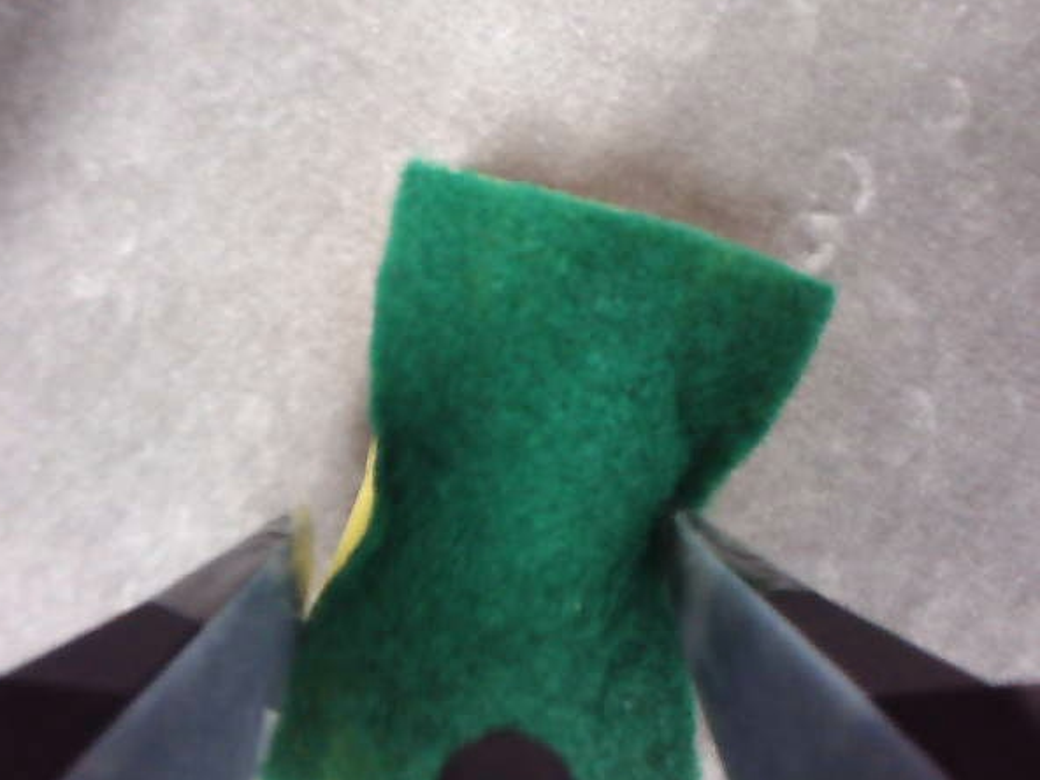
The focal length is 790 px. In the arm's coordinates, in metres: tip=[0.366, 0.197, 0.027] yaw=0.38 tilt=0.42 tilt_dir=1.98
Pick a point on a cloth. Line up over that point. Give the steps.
Cloth: pixel (566, 485)
Going straight down, the gripper lands at: (491, 528)
Offset right in the picture ≈ 0.010 m
Offset up in the picture ≈ 0.010 m
Picture right, in the arm's axes = (cos(yaw), sin(yaw)) = (cos(0.38), sin(0.38)) = (0.929, 0.371)
Picture up, in the arm's axes = (-sin(yaw), cos(yaw)) = (-0.371, 0.929)
Move = offset right * picture right + offset up * picture up = 0.010 * (0.929, 0.371) + 0.010 * (-0.371, 0.929) = (0.006, 0.013) m
Target = tip + move = (0.366, 0.197) + (0.006, 0.013) = (0.372, 0.210) m
Distance to move = sqrt(0.006^2 + 0.013^2) = 0.014 m
Lined up before moving (within 0.02 m)? 0.014 < 0.02, so yes
